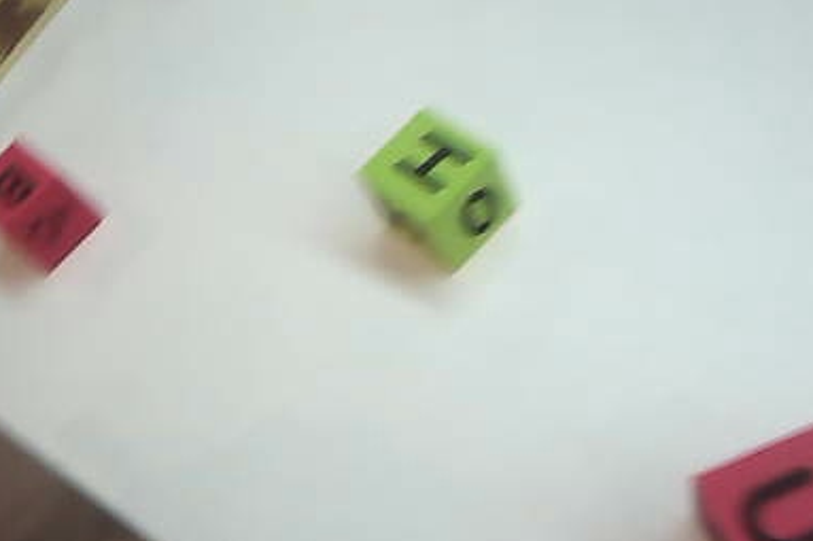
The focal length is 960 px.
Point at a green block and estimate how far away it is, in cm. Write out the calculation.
Pixel: (436, 181)
Edge pixels: (393, 136), (491, 234)
Apparent size = √((491 - 393)² + (234 - 136)²) = 139 px
True size ≈ 6.8 cm
Distance = focal length · true size / apparent size = 960 · 6.8 / 139 = 47.0 cm
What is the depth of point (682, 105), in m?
0.49
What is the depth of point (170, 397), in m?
0.50
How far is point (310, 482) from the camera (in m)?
0.45
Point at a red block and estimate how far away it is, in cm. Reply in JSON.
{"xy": [805, 537], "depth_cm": 32.3}
